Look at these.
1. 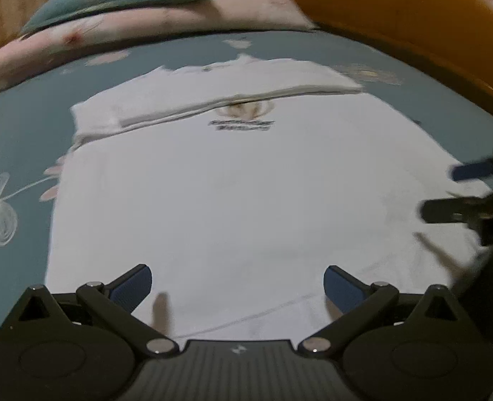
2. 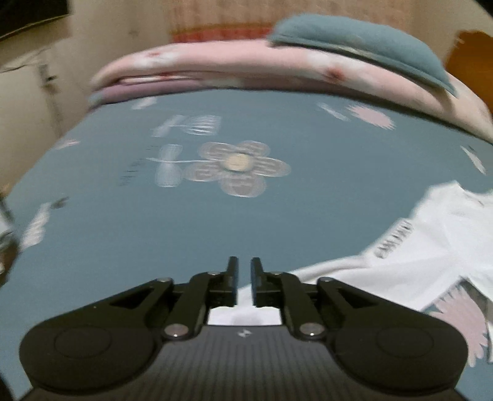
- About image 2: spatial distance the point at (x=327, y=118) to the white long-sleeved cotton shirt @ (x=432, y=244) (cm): 42.4
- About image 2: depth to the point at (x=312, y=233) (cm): 30.9
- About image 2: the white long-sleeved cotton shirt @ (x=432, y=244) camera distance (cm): 26.9
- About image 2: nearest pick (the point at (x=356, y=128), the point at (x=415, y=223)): point at (x=415, y=223)
